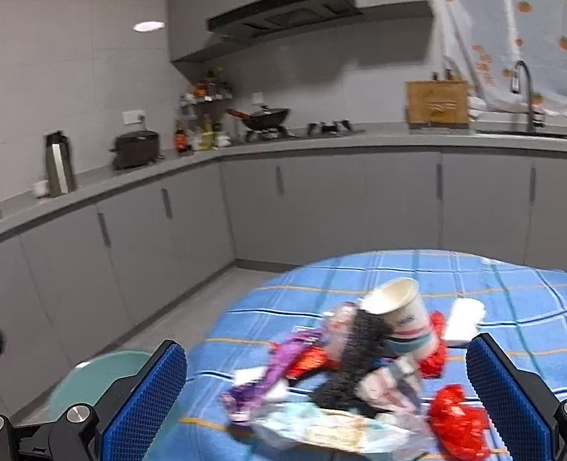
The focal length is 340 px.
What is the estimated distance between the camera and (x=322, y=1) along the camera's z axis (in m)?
1.56

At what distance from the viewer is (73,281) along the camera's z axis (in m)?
1.27

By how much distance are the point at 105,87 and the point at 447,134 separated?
6.523 ft

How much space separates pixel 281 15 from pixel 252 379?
2059 mm

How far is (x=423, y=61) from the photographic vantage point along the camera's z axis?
1.76 meters

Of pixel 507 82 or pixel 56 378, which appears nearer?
pixel 56 378

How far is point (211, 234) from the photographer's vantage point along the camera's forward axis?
80.24 inches

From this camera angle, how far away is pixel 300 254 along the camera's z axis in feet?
6.49

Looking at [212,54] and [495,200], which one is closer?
[495,200]

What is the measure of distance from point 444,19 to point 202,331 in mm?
2219

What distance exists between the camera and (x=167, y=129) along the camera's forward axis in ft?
7.74

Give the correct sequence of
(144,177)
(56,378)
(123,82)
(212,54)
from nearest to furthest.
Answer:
(56,378) → (144,177) → (123,82) → (212,54)

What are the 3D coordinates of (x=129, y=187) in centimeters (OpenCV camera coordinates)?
(-73.1, -20.6, 151.2)

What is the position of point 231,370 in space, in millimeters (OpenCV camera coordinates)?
(-71, 181, 419)

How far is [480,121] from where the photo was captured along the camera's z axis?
1.72m

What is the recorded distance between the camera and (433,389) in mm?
341

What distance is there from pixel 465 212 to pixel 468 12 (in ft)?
4.30

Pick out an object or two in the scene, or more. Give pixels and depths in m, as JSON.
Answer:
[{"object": "blue checked tablecloth", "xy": [551, 357], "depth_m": 0.318}, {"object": "crumpled white packet", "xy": [344, 432], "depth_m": 0.261}, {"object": "paper cup", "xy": [403, 315], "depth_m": 0.350}, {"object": "black scrubber", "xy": [352, 365], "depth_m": 0.335}]
